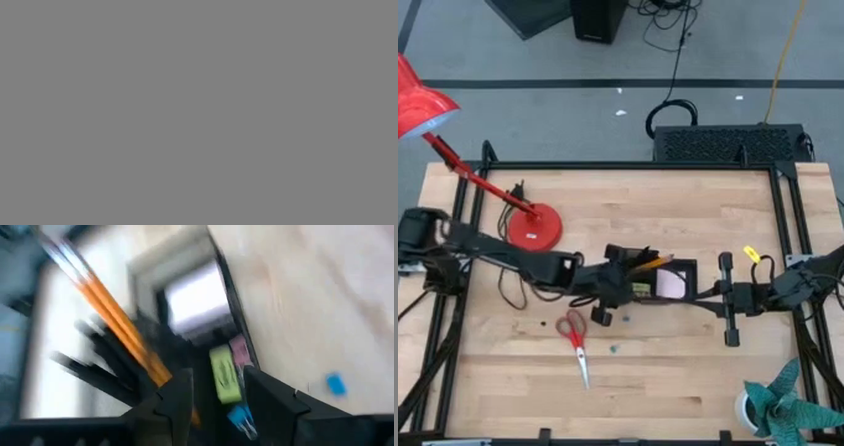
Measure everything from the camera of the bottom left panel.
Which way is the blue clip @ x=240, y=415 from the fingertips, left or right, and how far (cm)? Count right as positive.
+2.6
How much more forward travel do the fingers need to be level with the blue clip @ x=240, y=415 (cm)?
4.1
